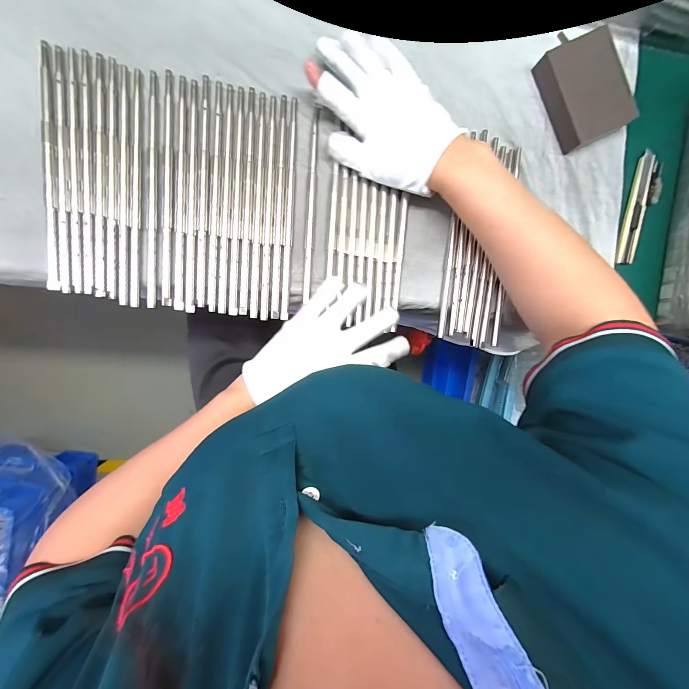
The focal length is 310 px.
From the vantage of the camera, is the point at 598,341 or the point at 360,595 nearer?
the point at 360,595

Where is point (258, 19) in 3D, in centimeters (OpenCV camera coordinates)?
(-8.0, -30.4, 29.0)

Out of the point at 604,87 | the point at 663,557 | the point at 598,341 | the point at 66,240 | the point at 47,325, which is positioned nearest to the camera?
the point at 663,557

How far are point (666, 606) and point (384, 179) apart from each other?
12.78 inches

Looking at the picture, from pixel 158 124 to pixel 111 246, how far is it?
121mm

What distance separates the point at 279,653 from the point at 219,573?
0.047 metres

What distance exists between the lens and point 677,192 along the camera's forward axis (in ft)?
1.152

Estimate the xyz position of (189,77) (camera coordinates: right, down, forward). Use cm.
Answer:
(-14.3, -24.6, 28.6)

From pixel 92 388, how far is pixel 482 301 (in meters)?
1.545

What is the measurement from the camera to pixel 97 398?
4.261ft

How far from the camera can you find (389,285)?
322mm

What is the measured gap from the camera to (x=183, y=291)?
0.299 metres

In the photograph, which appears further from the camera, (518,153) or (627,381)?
(518,153)

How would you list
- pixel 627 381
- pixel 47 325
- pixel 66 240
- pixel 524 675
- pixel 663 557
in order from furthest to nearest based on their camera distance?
1. pixel 47 325
2. pixel 66 240
3. pixel 627 381
4. pixel 663 557
5. pixel 524 675

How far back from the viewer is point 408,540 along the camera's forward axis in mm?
134

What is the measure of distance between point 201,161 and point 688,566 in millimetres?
418

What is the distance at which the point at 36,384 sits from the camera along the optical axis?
114.5 cm

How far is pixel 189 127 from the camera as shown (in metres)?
0.289

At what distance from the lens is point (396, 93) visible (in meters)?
0.290

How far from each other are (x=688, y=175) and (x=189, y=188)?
528 millimetres

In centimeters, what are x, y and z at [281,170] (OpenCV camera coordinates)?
(-6.2, -17.0, 30.3)

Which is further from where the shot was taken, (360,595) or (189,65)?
(189,65)

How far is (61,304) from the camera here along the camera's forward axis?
3.801ft
